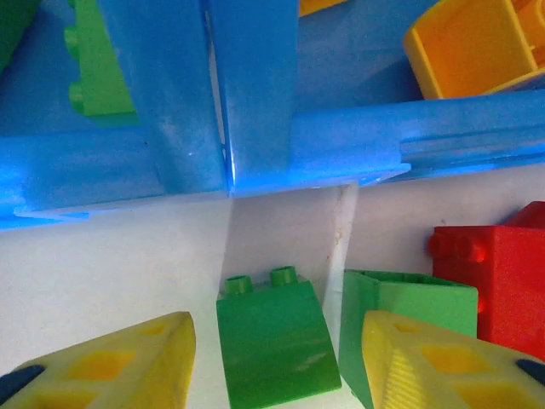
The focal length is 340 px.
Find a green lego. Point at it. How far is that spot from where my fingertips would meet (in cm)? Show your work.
Where the fingertips would meet: pixel (278, 328), depth: about 9.4 cm
Green lego: pixel (271, 341), depth: about 9.8 cm
Ahead = object depth - fingertip depth = 9.8 - 9.4 = 0.4 cm
Right of the fingertips: about -0.2 cm
Down from the fingertips: about 0.5 cm
Straight-line distance = sqrt(ahead^2 + right^2 + down^2) = sqrt(0.4^2 + (-0.2)^2 + 0.5^2) = 0.7 cm
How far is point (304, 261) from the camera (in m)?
0.125
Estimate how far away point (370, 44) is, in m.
0.129
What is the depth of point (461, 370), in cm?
7.0
